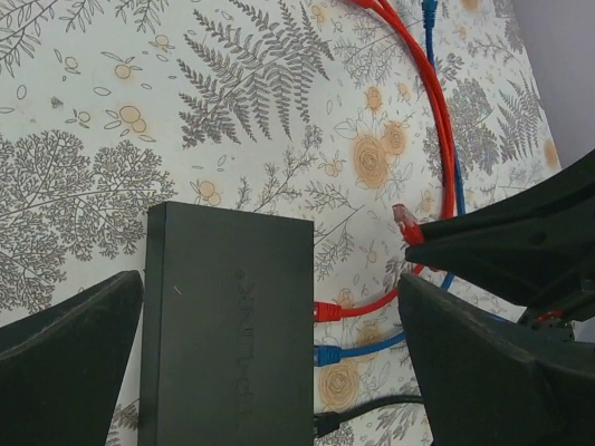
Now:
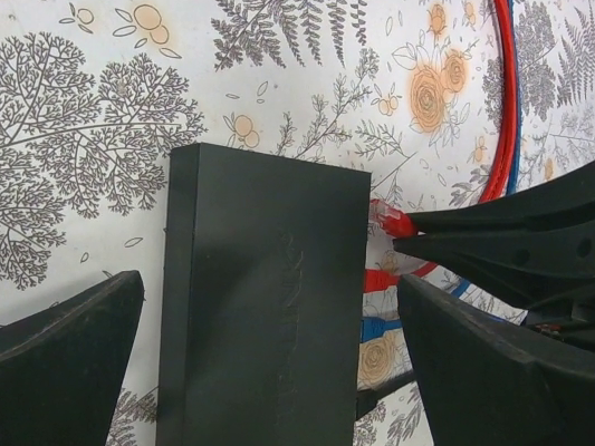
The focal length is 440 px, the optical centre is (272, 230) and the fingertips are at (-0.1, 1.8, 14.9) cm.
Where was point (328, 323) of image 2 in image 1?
[282, 345]
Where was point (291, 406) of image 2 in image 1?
[252, 415]
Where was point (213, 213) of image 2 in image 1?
[179, 255]
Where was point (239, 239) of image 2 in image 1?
[201, 275]
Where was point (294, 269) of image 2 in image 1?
[248, 298]
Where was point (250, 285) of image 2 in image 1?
[211, 312]
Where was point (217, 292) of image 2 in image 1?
[183, 317]
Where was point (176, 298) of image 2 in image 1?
[152, 322]
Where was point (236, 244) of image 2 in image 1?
[198, 279]
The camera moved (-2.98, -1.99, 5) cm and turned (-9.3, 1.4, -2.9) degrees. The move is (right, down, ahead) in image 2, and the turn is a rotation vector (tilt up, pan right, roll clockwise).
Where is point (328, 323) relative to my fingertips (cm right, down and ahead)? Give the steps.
In image 1: (282, 345)
Lens distortion: small
With the camera's turn undone = (282, 345) rotated by (9.3, -1.4, 2.9) degrees = (267, 271)
Parallax in x = 267 - 328 = -61 px
Pixels from centre = 267 - 272 = -5 px
Depth = (focal length × move right - pixels from centre × move ahead) / parallax = (440 × (-2.98) - (-5) × 5) / (-61) = (-1311.2 - (-25)) / (-61) = -1286.2 / (-61) = 21.1 cm
Right of the camera = (x - centre x) × depth / focal length = (328 - 272) × 21.1 / 440 = 2.7 cm
Down from the camera = (y - centre y) × depth / focal length = (323 - 230) × 21.1 / 440 = 4.5 cm
From the fingertips = (right, down, depth) - fingertips = (2.7, 4.5, 21.1) - (-0.1, 1.8, 14.9) = (2.8, 2.7, 6.2) cm
Is that point where the fingertips would close? no
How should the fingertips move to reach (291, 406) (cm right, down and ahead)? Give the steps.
In image 1: (252, 415)
Lens distortion: small
With the camera's turn undone = (252, 415) rotated by (9.3, -1.4, 2.9) degrees = (235, 334)
Parallax in y = 334 - 406 = -72 px
Pixels from centre = 334 - 230 = 104 px
Depth = (focal length × move down - pixels from centre × move ahead) / parallax = (440 × (-1.99) - 104 × 5) / (-72) = (-875.6 - 520) / (-72) = -1395.6 / (-72) = 19.4 cm
Right of the camera = (x - centre x) × depth / focal length = (291 - 272) × 19.4 / 440 = 0.8 cm
Down from the camera = (y - centre y) × depth / focal length = (406 - 230) × 19.4 / 440 = 7.8 cm
From the fingertips = (right, down, depth) - fingertips = (0.8, 7.8, 19.4) - (-0.1, 1.8, 14.9) = (0.9, 6.0, 4.5) cm
Is that point where the fingertips would close? no
